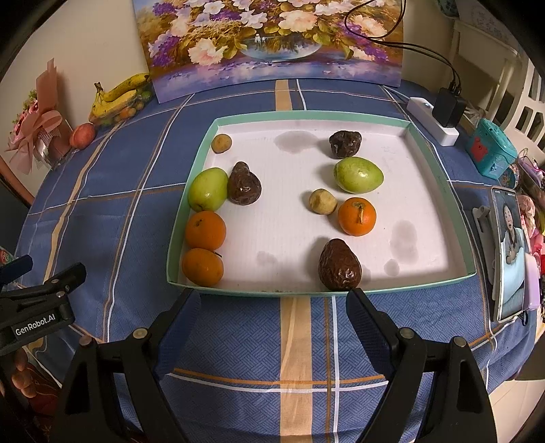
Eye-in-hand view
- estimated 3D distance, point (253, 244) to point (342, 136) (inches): 6.1
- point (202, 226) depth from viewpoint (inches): 6.8
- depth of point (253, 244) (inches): 7.7
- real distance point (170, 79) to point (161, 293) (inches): 18.4
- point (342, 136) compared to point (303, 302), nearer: point (303, 302)
